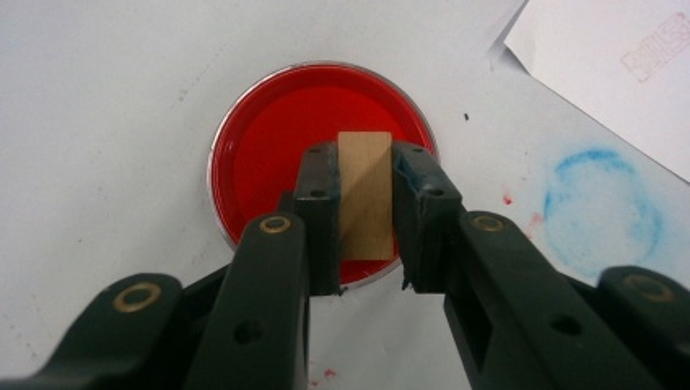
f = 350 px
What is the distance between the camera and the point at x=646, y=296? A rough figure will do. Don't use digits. six centimetres
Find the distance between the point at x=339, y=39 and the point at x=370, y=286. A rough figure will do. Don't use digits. ten centimetres
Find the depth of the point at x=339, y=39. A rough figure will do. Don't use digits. fourteen centimetres
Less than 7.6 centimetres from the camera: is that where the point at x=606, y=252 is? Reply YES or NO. NO
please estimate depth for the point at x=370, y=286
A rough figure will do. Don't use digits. thirteen centimetres
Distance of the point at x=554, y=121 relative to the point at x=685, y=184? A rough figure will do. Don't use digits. six centimetres
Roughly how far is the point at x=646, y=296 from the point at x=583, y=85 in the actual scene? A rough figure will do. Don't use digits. eleven centimetres
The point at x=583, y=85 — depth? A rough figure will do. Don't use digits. fourteen centimetres
